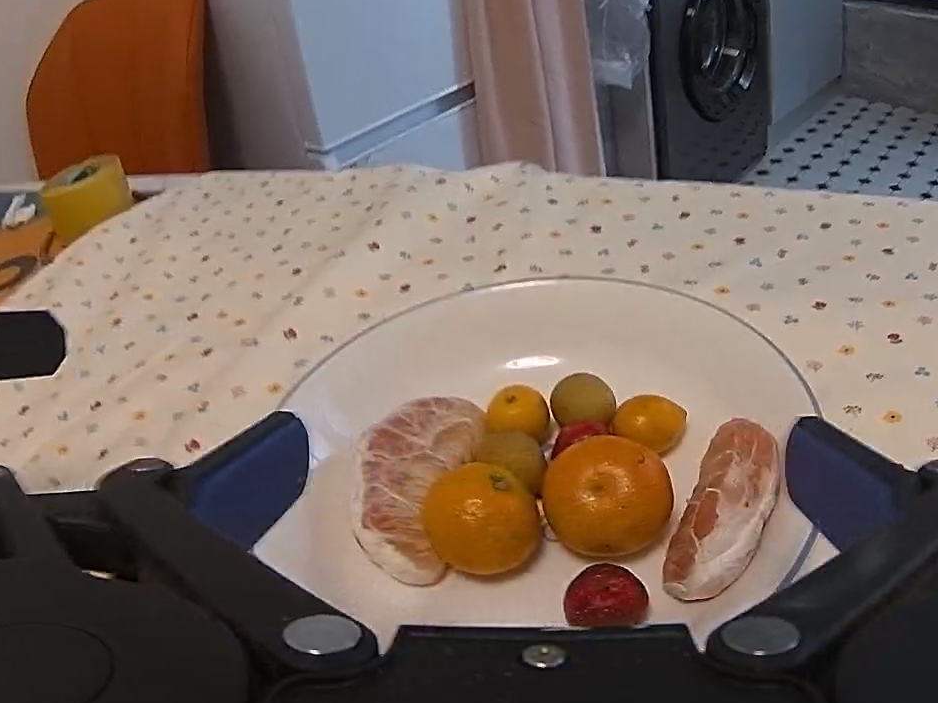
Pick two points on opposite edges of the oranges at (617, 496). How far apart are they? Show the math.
True span ≈ 4.4 cm
Opposite edges: (541, 496), (674, 496)
Span in the image = 674 − 541 = 133 px
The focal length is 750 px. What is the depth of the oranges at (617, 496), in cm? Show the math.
Depth = focal length × true span ÷ span in the image = 750 × 4.4 ÷ 133 = 24.8 cm
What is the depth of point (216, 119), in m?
1.204
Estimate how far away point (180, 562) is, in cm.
6.4
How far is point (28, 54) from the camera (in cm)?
112.0
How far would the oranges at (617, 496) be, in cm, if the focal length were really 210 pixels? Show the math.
Depth = focal length × true span ÷ span in the image = 210 × 4.4 ÷ 133 = 6.9 cm
